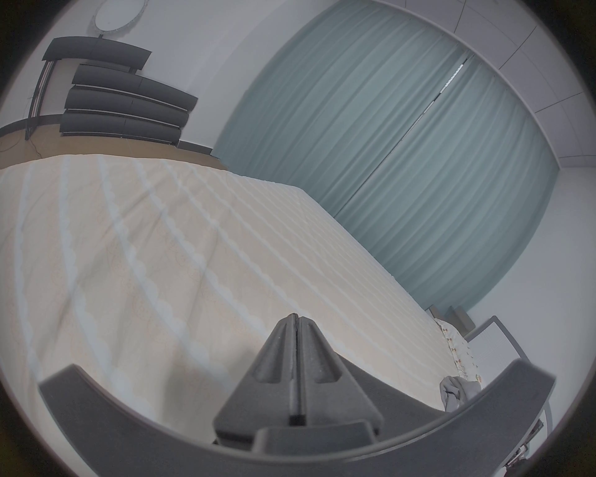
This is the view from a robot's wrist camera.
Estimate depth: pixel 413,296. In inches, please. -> 51.0 inches
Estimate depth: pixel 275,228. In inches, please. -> 16.6 inches
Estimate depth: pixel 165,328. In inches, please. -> 4.5 inches
